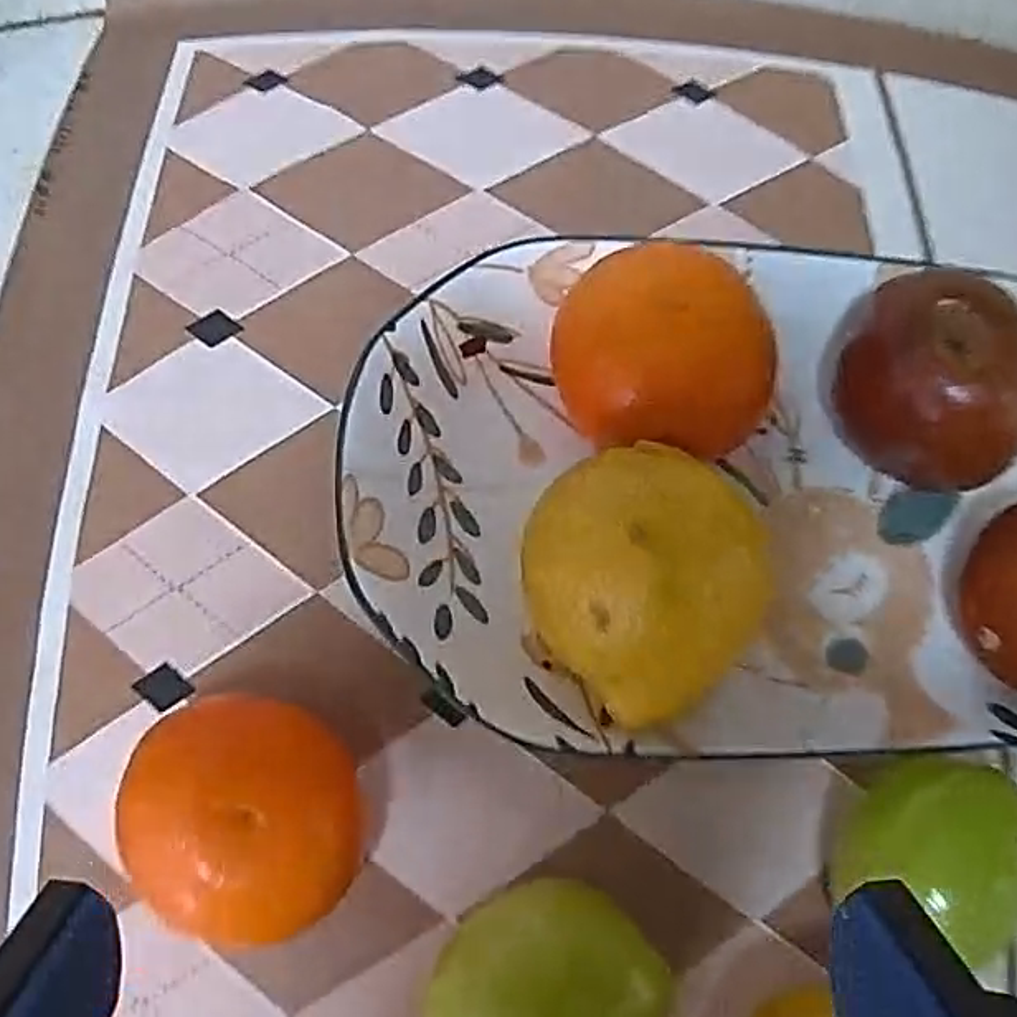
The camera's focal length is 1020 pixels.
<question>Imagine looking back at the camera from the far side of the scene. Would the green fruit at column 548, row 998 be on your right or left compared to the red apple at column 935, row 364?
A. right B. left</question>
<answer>A</answer>
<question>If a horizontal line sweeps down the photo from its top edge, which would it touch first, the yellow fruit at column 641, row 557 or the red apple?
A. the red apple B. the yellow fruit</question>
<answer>A</answer>
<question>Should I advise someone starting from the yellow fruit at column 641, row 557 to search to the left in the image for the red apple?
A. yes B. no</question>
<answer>B</answer>
